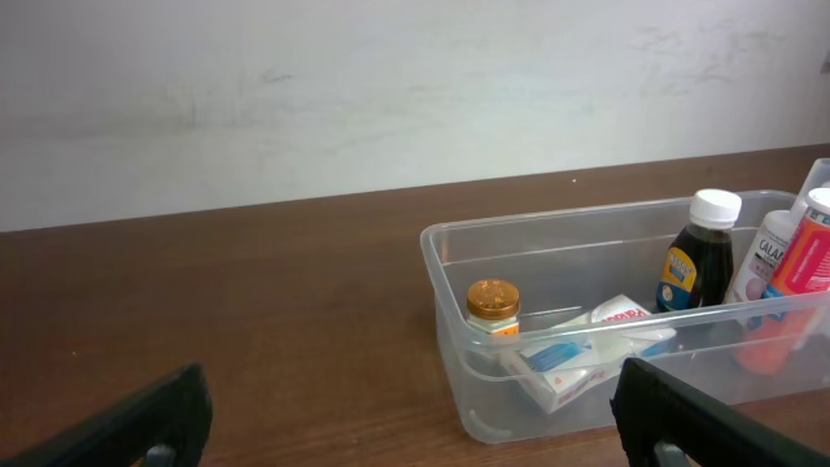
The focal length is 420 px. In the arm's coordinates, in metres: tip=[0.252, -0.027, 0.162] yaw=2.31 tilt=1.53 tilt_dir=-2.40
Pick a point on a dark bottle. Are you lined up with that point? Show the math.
Dark bottle: at (695, 278)
Spot straight below the gripper: below the image
Gap right in the image: about 0.214 m
Gap up in the image: about 0.202 m
Image right, in the arm's axes = (cos(yaw), sin(yaw)) = (cos(2.31), sin(2.31)) = (-0.674, 0.739)
Image up, in the arm's axes = (-sin(yaw), cos(yaw)) = (-0.739, -0.674)
Move = gap right * image right + gap up * image up = 0.214 * (-0.674, 0.739) + 0.202 * (-0.739, -0.674) = (-0.294, 0.022) m
Goal = tip + move = (0.252, -0.027) + (-0.294, 0.022) = (-0.042, -0.005) m
Length of the move = sqrt((-0.294)^2 + 0.022^2) = 0.295 m
Lined up (within 0.02 m)? 0.295 >= 0.02, so no
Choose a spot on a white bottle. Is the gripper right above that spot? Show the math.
White bottle: at (770, 244)
Spot straight below the gripper: below the image
Gap right in the image: about 0.268 m
Gap up in the image: about 0.210 m
Image right, in the arm's axes = (cos(yaw), sin(yaw)) = (cos(2.31), sin(2.31)) = (-0.674, 0.739)
Image up, in the arm's axes = (-sin(yaw), cos(yaw)) = (-0.739, -0.674)
Move = gap right * image right + gap up * image up = 0.268 * (-0.674, 0.739) + 0.210 * (-0.739, -0.674) = (-0.336, 0.057) m
Goal = tip + move = (0.252, -0.027) + (-0.336, 0.057) = (-0.084, 0.030) m
Length of the move = sqrt((-0.336)^2 + 0.057^2) = 0.341 m
Lined up (within 0.02 m)? 0.341 >= 0.02, so no
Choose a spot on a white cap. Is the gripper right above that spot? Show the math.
White cap: at (716, 203)
Spot straight below the gripper: below the image
Gap right in the image: about 0.219 m
Gap up in the image: about 0.215 m
Image right, in the arm's axes = (cos(yaw), sin(yaw)) = (cos(2.31), sin(2.31)) = (-0.674, 0.739)
Image up, in the arm's axes = (-sin(yaw), cos(yaw)) = (-0.739, -0.674)
Move = gap right * image right + gap up * image up = 0.219 * (-0.674, 0.739) + 0.215 * (-0.739, -0.674) = (-0.306, 0.017) m
Goal = tip + move = (0.252, -0.027) + (-0.306, 0.017) = (-0.054, -0.010) m
Length of the move = sqrt((-0.306)^2 + 0.017^2) = 0.306 m
Lined up (within 0.02 m)? 0.306 >= 0.02, so no
